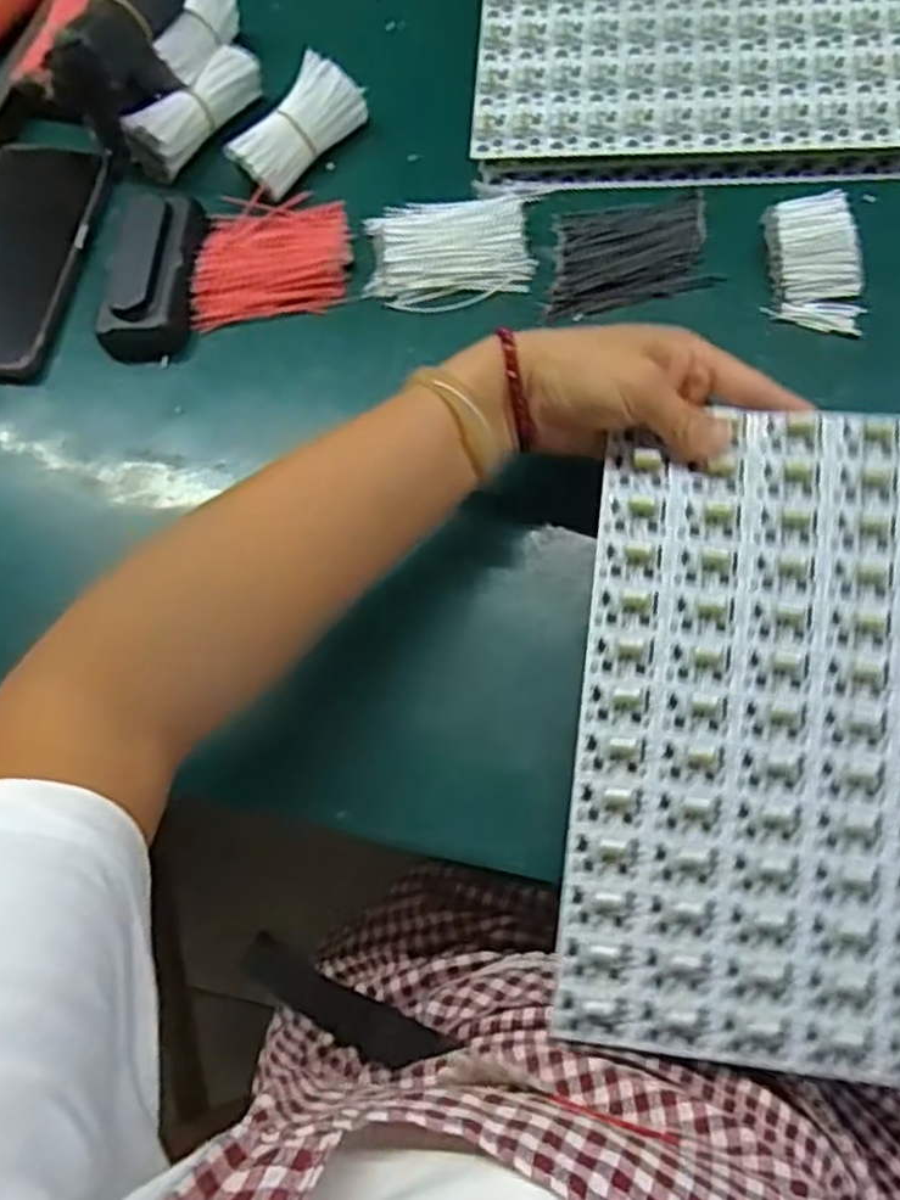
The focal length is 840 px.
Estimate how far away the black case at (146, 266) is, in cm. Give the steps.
Endpoints: (165, 192), (137, 363)
Physical size ≈ 10.3 cm
Apparent size = √((165 − 137)² + (363 − 192)²) = 173 px
Depth = focal length × physical size ÷ apparent size = 840 × 10.3 ÷ 173 = 50.0 cm
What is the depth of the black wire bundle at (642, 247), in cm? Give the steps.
Endpoints: (546, 310), (718, 278)
Physical size ≈ 10.2 cm
Apparent size = √((718 − 546)² + (310 − 278)²) = 175 px
Depth = focal length × physical size ÷ apparent size = 840 × 10.2 ÷ 175 = 49.0 cm
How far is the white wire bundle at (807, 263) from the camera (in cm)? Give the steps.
Endpoints: (836, 189), (836, 335)
Physical size ≈ 8.3 cm
Apparent size = 335 − 189 = 146 px
Depth = focal length × physical size ÷ apparent size = 840 × 8.3 ÷ 146 = 47.8 cm
